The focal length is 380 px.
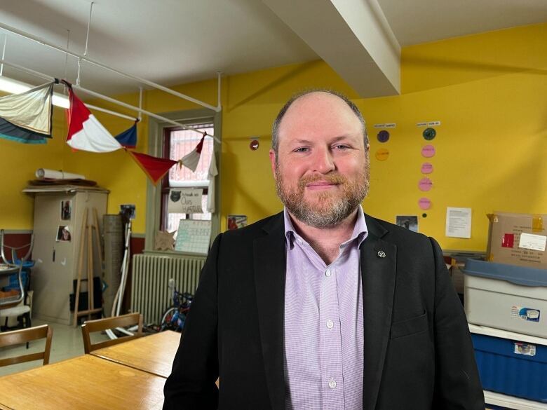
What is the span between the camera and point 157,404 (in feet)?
4.99

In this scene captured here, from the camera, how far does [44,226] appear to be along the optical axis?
17.4 ft

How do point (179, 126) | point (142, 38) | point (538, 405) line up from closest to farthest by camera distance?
point (538, 405), point (142, 38), point (179, 126)

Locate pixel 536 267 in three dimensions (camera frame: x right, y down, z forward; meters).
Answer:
(1.65, 0.39, 2.38)

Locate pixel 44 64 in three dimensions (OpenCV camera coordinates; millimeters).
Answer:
(-2637, -1623, 4359)

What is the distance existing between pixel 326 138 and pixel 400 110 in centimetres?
287

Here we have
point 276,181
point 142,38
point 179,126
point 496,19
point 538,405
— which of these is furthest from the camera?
point 179,126

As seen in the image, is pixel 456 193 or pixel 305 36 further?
pixel 456 193

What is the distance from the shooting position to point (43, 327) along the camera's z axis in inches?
85.1

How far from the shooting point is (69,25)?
3.44 metres

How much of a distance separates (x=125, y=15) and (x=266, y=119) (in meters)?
1.74

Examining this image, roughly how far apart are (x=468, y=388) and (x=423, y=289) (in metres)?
0.27

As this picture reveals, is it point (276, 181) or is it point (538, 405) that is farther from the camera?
point (538, 405)

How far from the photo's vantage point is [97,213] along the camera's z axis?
5297 millimetres

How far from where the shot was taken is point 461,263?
9.75ft

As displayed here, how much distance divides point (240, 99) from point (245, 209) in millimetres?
1307

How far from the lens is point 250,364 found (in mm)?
970

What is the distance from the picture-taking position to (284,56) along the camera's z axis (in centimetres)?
396

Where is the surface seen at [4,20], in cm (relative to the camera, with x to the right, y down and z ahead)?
(-246, -169, 346)

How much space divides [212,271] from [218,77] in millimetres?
3880

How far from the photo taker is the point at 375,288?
101 centimetres

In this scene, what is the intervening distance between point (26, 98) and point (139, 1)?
1.14 m
